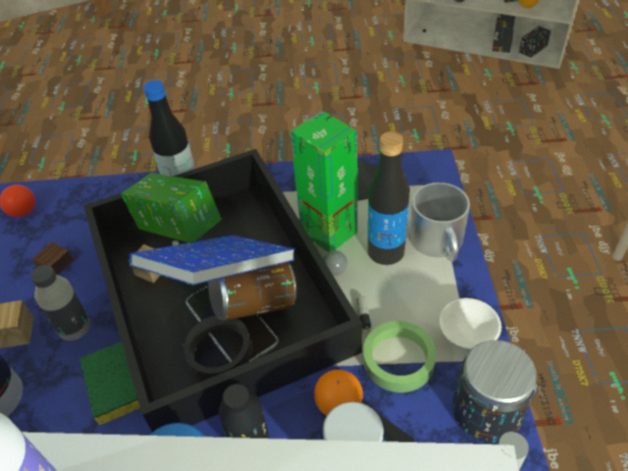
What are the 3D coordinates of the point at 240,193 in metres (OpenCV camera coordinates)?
(-0.130, -0.074, 1.111)

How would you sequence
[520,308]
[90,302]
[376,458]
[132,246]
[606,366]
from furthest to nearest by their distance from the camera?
1. [520,308]
2. [606,366]
3. [132,246]
4. [90,302]
5. [376,458]

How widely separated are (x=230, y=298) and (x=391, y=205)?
260mm

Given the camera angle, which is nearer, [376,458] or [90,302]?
[376,458]

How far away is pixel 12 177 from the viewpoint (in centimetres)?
231.5

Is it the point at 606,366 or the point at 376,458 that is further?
the point at 606,366

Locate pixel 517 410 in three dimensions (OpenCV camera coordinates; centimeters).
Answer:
(23.5, 20.2, 72.7)

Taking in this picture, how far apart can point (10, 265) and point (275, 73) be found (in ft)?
6.007

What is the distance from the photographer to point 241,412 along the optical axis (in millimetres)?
730

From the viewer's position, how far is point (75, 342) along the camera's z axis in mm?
924

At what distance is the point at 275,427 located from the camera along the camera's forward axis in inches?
32.30

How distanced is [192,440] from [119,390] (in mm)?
386

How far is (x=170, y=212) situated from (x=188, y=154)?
7.07 inches

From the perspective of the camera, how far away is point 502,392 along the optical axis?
0.719m

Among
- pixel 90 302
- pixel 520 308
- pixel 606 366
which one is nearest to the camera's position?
pixel 90 302

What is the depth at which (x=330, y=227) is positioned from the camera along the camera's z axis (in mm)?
965

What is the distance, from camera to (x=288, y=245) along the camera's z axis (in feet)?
3.358

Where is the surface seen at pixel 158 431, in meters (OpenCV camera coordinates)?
(-0.177, 0.223, 0.712)

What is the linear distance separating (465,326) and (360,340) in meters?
0.160

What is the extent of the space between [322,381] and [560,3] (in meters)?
2.273

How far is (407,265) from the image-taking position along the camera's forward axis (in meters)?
0.987

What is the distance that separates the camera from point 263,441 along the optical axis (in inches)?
19.28

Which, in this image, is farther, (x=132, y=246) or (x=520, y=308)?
(x=520, y=308)
